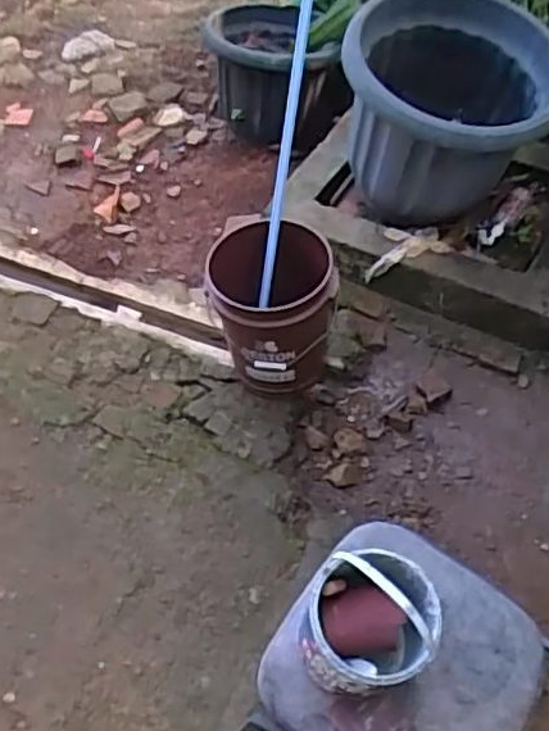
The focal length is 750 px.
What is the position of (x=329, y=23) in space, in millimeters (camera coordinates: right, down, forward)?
(177, -1114, 2499)

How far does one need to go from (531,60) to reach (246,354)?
3.751ft

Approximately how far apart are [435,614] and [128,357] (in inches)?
49.19

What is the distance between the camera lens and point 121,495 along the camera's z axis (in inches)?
72.41

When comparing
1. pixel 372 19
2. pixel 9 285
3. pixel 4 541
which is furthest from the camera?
pixel 9 285

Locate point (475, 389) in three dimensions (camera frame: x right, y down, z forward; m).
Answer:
(0.543, 0.066, 2.029)

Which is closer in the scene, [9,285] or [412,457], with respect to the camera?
[412,457]

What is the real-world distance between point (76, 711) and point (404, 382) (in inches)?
44.91

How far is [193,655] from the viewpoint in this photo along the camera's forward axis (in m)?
1.615

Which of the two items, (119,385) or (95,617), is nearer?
(95,617)

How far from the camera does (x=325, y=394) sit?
2.005 m

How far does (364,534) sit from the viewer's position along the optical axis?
130.0 centimetres

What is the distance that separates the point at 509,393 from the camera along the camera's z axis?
6.592 ft

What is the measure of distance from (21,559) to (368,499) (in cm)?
85.6

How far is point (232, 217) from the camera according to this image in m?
2.388

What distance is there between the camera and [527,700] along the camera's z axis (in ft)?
3.848

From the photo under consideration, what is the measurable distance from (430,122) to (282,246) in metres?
0.471

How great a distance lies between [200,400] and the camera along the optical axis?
199.1cm

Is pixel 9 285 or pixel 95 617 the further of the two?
pixel 9 285

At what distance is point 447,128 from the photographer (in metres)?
1.820

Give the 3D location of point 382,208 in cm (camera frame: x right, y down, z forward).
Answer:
(31.5, -45.6, 220.3)

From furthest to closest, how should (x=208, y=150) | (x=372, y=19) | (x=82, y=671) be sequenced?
1. (x=208, y=150)
2. (x=372, y=19)
3. (x=82, y=671)

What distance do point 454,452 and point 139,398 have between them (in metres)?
0.843
